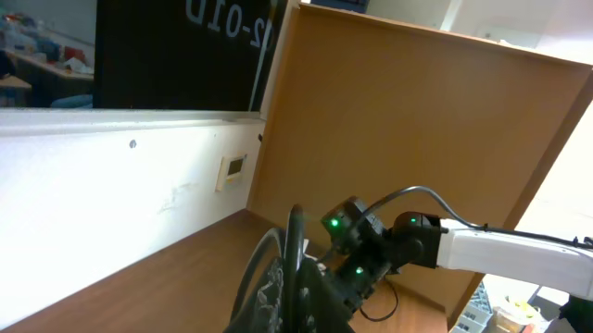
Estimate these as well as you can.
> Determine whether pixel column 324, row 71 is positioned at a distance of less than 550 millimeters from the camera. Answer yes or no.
No
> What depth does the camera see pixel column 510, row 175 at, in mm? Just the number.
839
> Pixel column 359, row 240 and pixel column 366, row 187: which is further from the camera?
pixel column 366, row 187
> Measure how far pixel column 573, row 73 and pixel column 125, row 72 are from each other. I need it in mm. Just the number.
1050
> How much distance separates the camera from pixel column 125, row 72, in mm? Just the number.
628
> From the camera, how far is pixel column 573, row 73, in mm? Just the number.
737
